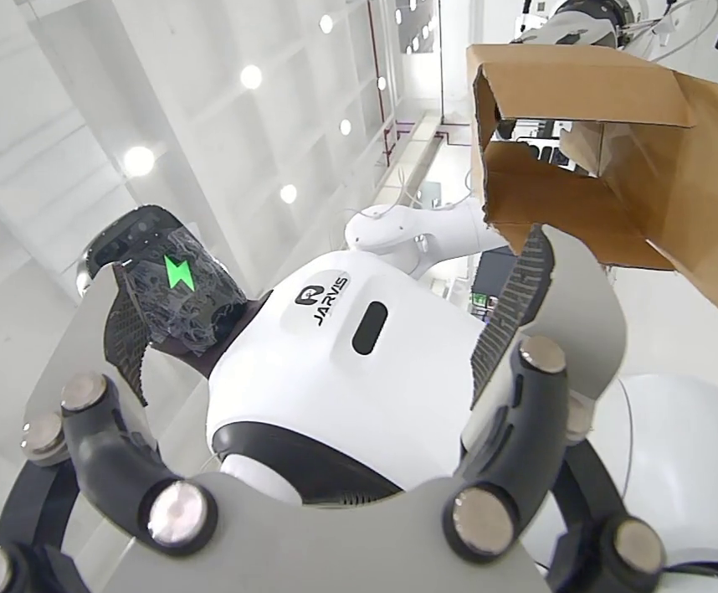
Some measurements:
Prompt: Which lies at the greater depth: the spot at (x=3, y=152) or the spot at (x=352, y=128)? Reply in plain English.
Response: Seen from the camera, of the spot at (x=3, y=152) and the spot at (x=352, y=128) the further one is the spot at (x=352, y=128).

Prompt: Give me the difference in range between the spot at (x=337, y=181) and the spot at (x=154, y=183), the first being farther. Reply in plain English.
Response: Along the optical axis, the spot at (x=337, y=181) is offset behind the spot at (x=154, y=183) by 1.84 m.

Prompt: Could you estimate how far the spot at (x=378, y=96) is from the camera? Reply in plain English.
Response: Judging by eye, the spot at (x=378, y=96) is 6.36 m from the camera.

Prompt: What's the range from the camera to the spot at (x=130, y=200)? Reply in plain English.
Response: The distance between the camera and the spot at (x=130, y=200) comes out to 3.95 m.

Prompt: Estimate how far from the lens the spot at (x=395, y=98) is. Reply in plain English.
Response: Measured from the camera, the spot at (x=395, y=98) is 6.49 m away.

